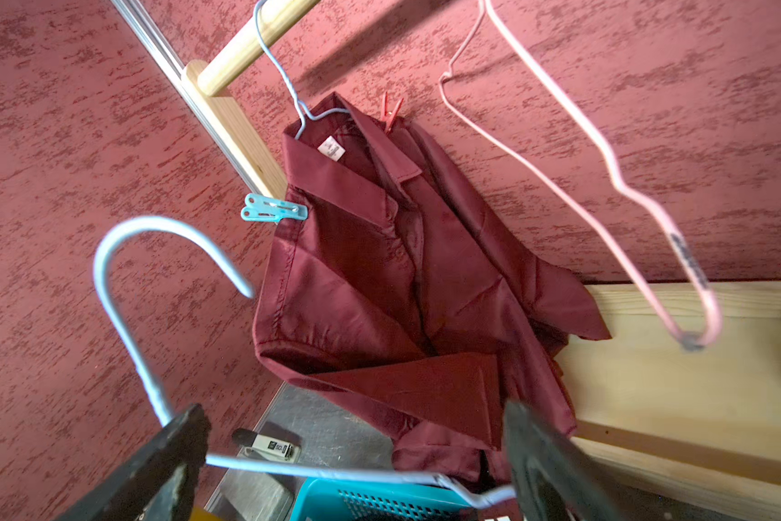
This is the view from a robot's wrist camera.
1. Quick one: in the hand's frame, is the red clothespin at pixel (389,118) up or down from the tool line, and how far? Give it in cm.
Up by 4.5 cm.
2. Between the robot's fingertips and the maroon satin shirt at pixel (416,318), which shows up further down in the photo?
The robot's fingertips.
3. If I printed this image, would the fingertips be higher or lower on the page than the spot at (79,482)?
Higher.
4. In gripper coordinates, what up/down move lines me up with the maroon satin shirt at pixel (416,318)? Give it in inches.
Down by 7.0 in.
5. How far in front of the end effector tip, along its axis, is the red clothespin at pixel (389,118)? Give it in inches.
15.9 in.
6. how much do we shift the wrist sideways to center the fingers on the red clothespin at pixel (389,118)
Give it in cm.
Right by 4.9 cm.
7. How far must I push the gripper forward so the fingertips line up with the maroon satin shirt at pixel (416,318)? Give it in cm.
26.9 cm.
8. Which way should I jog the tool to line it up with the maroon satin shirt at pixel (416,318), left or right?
Right.
